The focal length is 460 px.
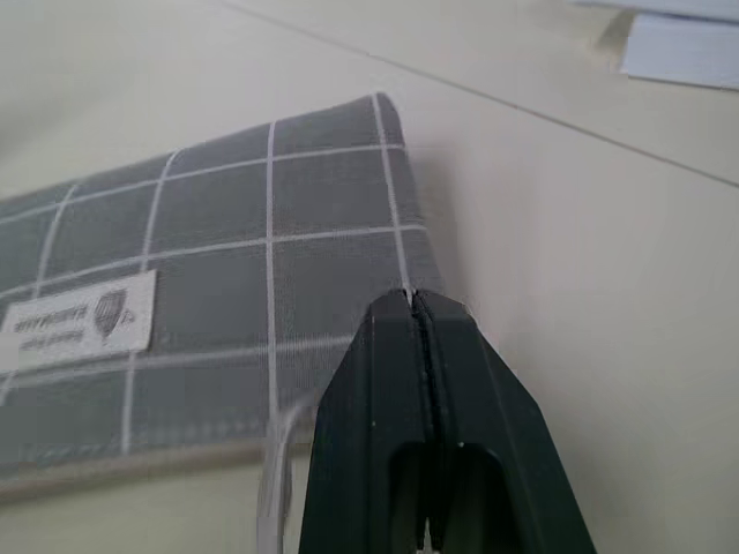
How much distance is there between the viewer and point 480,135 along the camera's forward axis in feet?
0.72

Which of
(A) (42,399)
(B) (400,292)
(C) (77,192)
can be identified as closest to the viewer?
(B) (400,292)

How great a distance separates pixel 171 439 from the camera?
112 millimetres

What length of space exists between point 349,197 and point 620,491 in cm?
10.8

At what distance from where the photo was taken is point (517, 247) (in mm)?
170

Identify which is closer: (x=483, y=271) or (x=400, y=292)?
(x=400, y=292)

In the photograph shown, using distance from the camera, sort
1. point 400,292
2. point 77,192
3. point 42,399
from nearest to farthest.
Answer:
point 400,292 → point 42,399 → point 77,192

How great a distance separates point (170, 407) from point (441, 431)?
0.08 metres

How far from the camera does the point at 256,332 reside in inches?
4.82

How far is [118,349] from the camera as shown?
0.418 ft

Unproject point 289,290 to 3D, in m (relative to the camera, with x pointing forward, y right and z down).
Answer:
(0.126, -0.021, 0.004)

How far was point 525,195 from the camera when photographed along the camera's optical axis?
18.8cm

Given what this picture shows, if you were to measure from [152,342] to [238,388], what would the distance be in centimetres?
3.1

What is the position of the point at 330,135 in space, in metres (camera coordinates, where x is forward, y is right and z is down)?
(0.155, -0.011, -0.048)

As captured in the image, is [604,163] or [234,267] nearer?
[234,267]

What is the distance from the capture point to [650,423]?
0.13 meters

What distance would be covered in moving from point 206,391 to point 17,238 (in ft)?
0.38

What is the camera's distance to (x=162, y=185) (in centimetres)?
15.9

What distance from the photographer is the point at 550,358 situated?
0.14 meters

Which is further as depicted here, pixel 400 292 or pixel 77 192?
pixel 77 192

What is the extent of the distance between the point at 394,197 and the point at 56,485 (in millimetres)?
132

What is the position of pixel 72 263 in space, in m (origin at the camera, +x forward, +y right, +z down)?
(0.150, -0.097, -0.004)
